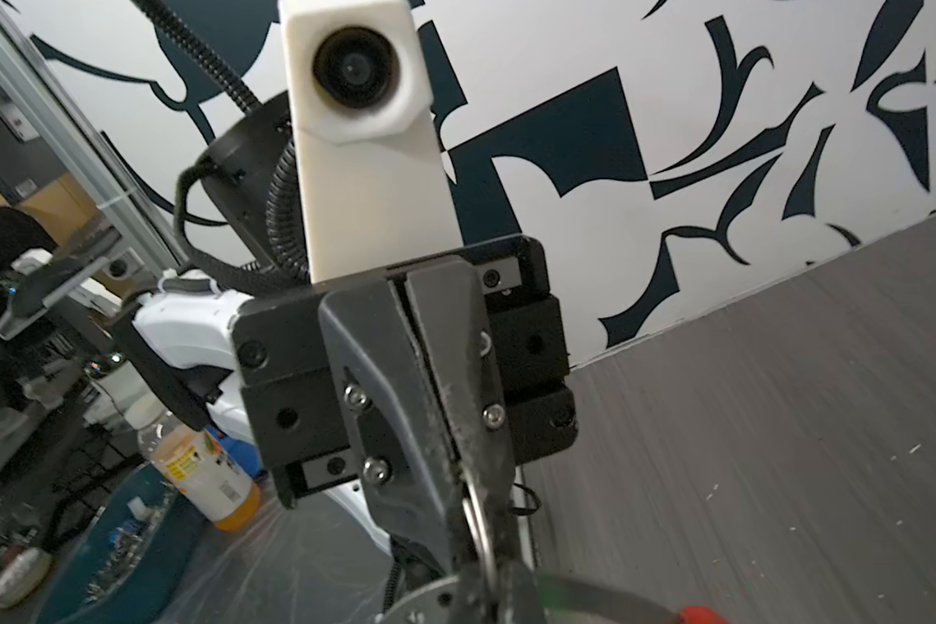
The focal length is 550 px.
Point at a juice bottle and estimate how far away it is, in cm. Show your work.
Location: (186, 452)
Opposite edges: (134, 404), (251, 516)
Apparent size = √((251 - 134)² + (516 - 404)²) = 162 px
True size ≈ 19.9 cm
Distance from the camera = focal length × true size / apparent size = 550 × 19.9 / 162 = 67.6 cm
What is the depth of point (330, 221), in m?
0.161
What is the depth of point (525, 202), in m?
0.668
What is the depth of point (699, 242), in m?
0.716
